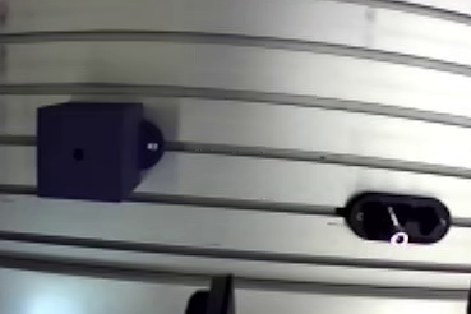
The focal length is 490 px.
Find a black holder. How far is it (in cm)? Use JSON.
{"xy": [434, 222], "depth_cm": 43.5}
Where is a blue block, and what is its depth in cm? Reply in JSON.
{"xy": [87, 151], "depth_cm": 36.5}
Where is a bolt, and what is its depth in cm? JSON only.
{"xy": [393, 224], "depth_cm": 43.3}
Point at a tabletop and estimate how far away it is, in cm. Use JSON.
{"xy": [278, 61], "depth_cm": 41.5}
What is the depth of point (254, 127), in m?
0.43
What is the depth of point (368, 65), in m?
0.42
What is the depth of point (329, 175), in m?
0.45
